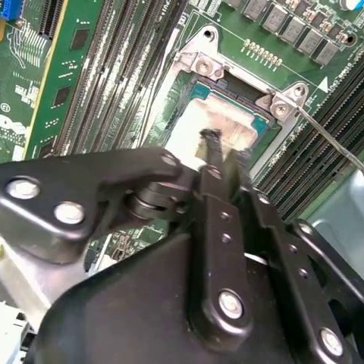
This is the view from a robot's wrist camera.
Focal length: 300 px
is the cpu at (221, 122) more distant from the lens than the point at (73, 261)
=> Yes.
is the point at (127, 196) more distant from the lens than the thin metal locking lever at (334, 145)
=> No.
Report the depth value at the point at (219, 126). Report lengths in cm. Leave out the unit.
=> 16.2
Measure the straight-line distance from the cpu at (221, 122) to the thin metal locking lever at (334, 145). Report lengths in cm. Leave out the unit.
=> 6.9
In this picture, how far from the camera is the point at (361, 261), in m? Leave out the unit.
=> 0.155
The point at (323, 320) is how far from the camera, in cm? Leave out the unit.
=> 6.9
